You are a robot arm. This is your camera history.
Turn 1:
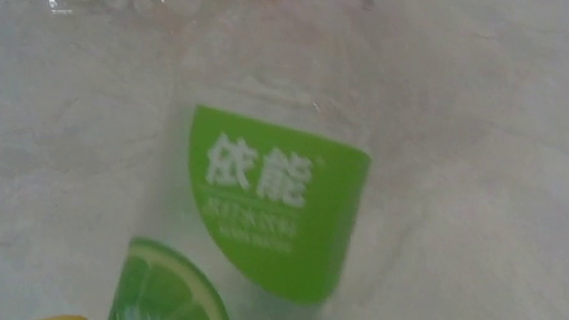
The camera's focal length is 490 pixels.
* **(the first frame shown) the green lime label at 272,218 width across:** 4 centimeters
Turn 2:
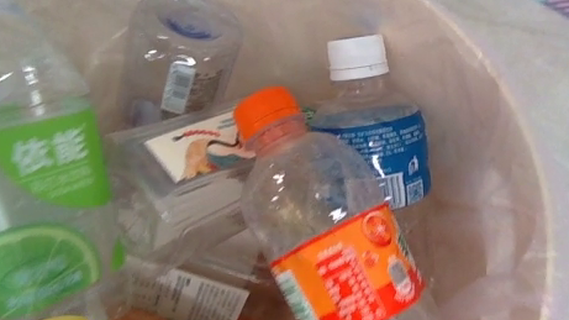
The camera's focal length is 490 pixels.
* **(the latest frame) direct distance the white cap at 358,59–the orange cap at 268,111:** 6 centimeters
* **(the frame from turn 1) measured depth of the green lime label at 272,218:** 12 centimeters
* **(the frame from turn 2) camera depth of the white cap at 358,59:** 24 centimeters
